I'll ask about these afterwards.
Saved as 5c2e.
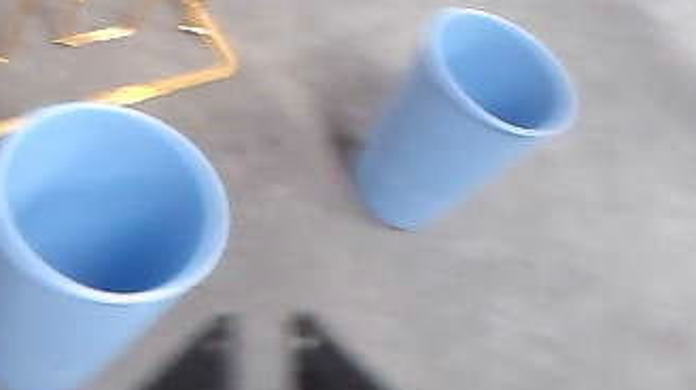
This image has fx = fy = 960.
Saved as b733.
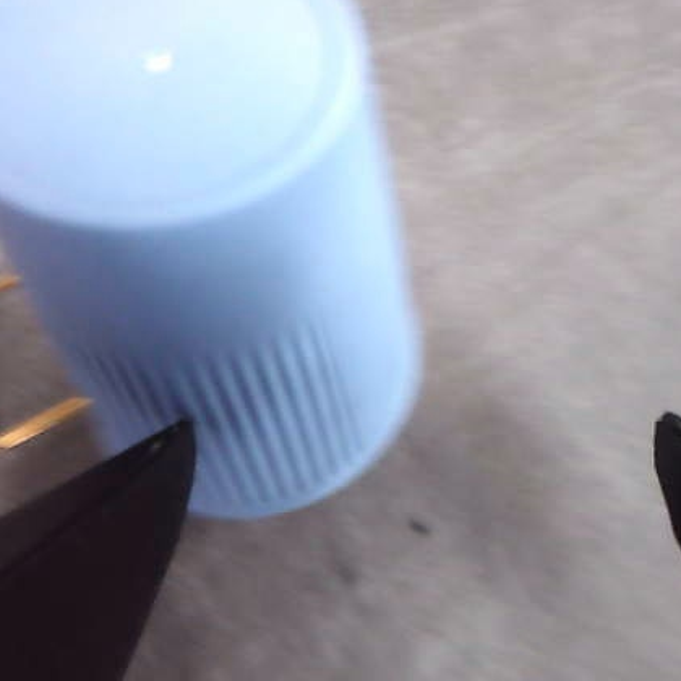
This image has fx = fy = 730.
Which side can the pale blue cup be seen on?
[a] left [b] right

a

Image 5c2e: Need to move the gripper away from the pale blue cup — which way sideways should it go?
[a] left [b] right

b

